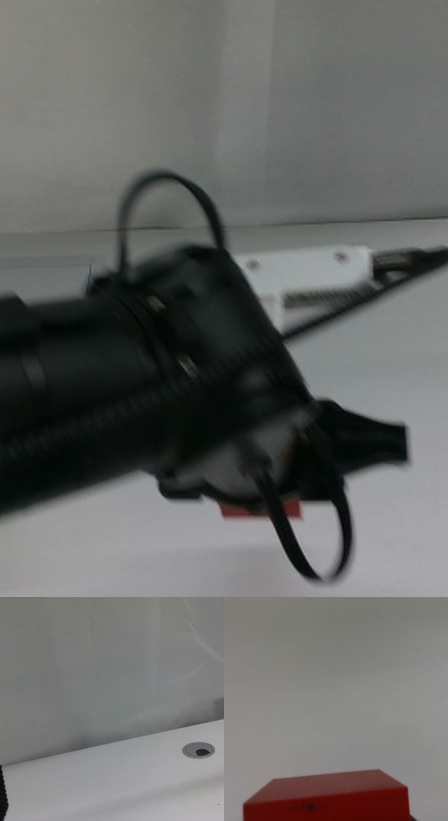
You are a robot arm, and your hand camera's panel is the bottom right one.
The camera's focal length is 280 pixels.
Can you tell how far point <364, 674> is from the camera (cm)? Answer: 22 centimetres
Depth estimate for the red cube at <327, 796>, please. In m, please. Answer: 0.14 metres
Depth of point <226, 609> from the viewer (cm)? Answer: 24 centimetres
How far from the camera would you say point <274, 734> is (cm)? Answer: 22 centimetres
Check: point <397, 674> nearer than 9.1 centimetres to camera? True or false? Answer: false
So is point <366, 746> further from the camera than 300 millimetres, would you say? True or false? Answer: false
